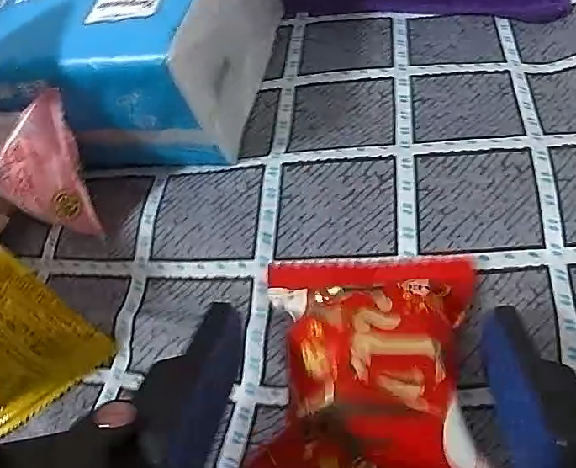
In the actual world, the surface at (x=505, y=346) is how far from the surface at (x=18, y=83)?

Roughly 16 cm.

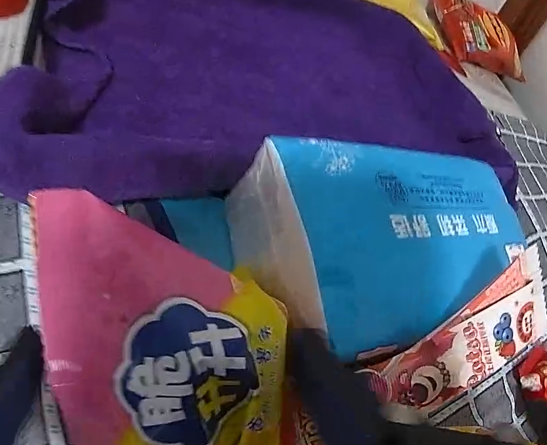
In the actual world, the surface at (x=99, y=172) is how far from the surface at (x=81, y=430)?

Roughly 10 cm.

